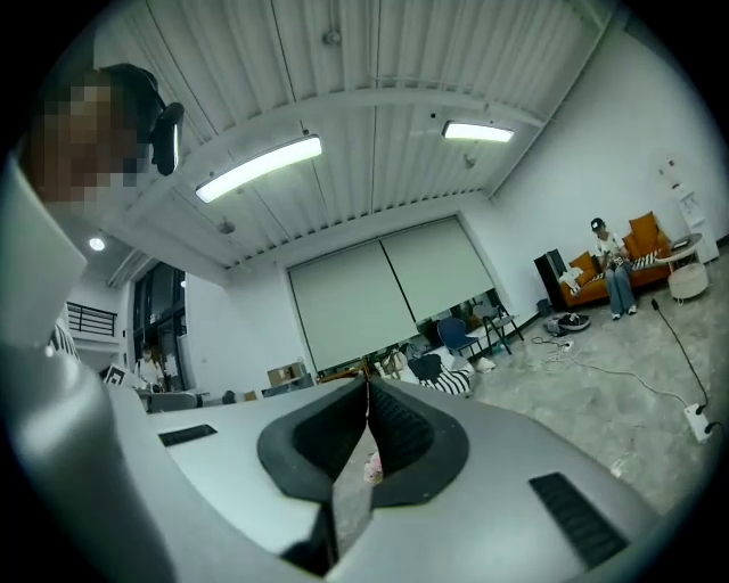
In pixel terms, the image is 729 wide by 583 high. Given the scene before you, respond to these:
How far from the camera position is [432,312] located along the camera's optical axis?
2798 millimetres

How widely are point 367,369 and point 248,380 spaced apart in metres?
2.054

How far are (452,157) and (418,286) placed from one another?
2.202 meters

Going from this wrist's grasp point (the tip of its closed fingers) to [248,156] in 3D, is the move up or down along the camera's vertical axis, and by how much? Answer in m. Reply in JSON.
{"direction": "up", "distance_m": 1.388}

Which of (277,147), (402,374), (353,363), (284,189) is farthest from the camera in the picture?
(353,363)

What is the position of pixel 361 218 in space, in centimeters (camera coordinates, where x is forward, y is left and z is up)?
(293.3, 11.7, 129.7)

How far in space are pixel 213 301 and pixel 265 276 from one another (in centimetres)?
126.7

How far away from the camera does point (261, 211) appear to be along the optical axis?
1965 mm

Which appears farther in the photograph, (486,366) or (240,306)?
(240,306)

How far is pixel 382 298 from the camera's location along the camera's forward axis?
285.4cm

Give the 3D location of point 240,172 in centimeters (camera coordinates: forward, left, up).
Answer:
(109.0, 108.7, 100.8)

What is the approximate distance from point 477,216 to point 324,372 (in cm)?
417.3

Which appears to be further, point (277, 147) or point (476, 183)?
point (476, 183)

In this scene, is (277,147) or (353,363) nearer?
(277,147)

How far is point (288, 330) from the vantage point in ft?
8.450

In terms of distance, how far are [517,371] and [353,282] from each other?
263.3 cm

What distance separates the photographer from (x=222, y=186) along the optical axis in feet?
3.638

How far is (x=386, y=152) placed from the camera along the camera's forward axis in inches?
70.88

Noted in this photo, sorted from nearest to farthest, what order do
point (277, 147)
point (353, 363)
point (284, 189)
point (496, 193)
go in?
1. point (277, 147)
2. point (284, 189)
3. point (353, 363)
4. point (496, 193)

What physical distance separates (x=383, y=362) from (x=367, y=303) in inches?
38.57

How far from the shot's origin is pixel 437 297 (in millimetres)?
2859

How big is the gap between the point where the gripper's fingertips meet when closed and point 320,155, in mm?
2201

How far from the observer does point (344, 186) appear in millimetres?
2144

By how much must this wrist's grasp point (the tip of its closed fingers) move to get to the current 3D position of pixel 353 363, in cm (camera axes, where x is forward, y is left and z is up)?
(250.2, 22.5, -112.4)

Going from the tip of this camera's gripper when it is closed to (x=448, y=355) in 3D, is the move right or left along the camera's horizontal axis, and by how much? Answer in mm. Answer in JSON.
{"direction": "right", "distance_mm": 1166}

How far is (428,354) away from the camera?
235.4cm

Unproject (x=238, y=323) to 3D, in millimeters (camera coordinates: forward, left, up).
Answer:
(2575, 2284, -594)
